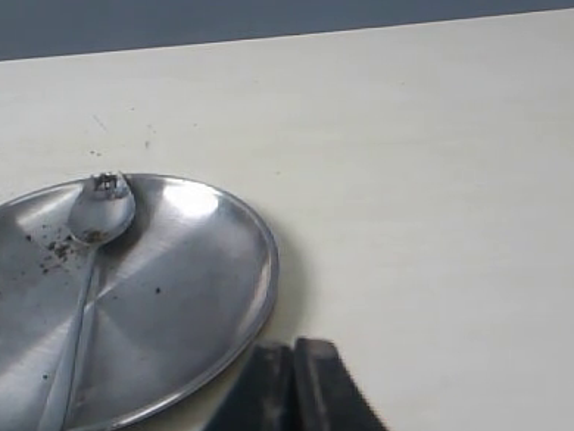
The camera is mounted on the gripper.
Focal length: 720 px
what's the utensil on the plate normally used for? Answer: eating food
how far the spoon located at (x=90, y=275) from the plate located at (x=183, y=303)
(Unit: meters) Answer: 0.061 metres
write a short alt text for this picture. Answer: a metal utensil rests on a round metal plate with dark crumbs, on a pale surface.
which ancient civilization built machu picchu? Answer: machu picchu was built by the inca.
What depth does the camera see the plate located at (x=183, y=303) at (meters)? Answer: 0.394 metres
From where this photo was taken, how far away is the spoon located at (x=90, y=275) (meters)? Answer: 0.414 metres
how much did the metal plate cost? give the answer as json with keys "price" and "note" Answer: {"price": null, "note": "can't tell the price from a photo"}
